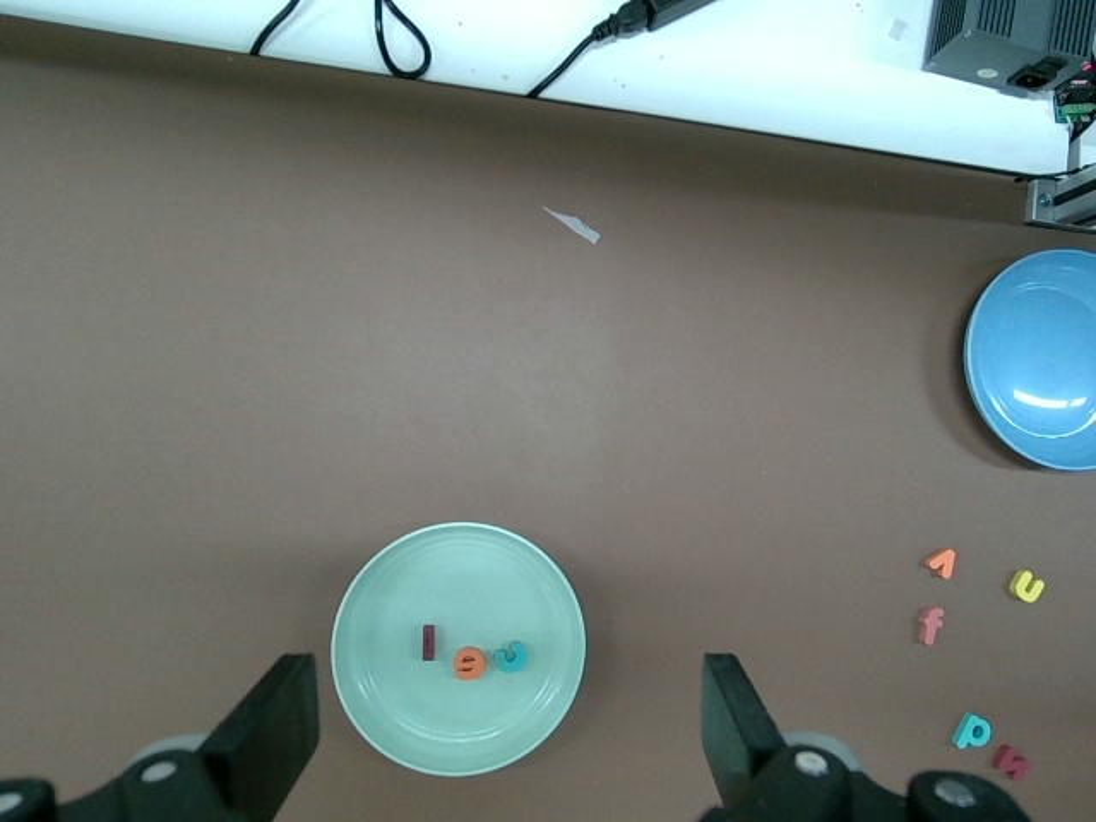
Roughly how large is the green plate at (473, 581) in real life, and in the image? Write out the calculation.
True size: about 19.5 cm
Edge pixels: (458, 523), (458, 774)
Size in the image = 774 - 523 = 251 px
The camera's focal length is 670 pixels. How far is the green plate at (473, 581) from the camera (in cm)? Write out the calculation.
Distance from the camera = focal length * true size / size in the image = 670 * 19.5 / 251 = 52.1 cm
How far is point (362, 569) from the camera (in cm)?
52.7
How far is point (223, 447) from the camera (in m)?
0.536
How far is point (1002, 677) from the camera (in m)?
0.587
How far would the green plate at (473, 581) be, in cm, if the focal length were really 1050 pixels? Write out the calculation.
Distance from the camera = focal length * true size / size in the image = 1050 * 19.5 / 251 = 81.6 cm
